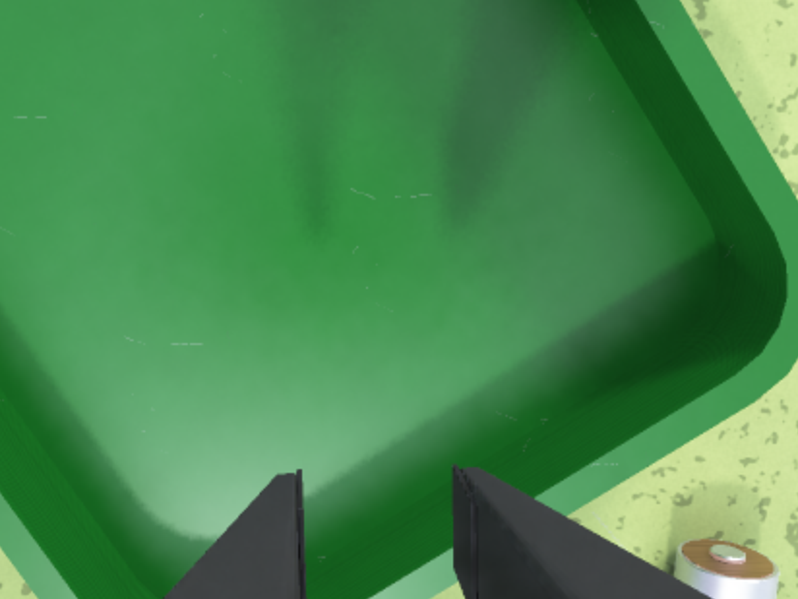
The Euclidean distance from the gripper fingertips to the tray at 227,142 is 8.0 centimeters.
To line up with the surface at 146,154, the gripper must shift left.
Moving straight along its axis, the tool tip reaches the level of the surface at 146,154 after 5.4 centimeters.
